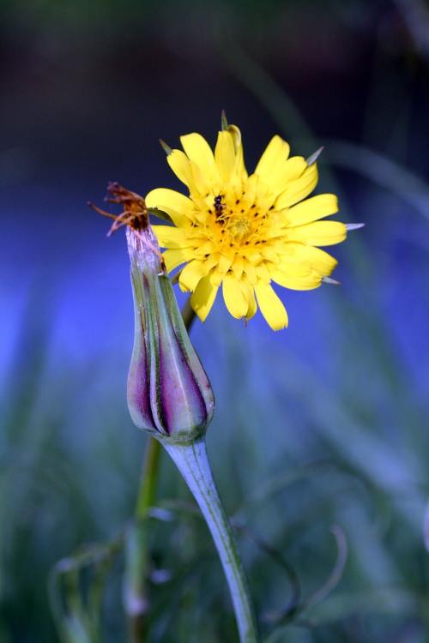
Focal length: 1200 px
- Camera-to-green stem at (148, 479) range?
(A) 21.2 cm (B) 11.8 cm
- (A)
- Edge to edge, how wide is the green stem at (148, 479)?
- 0.3 cm.
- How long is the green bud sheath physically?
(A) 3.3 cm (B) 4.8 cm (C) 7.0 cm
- (A)
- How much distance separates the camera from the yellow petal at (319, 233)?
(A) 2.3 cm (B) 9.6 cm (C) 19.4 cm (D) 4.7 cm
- (C)
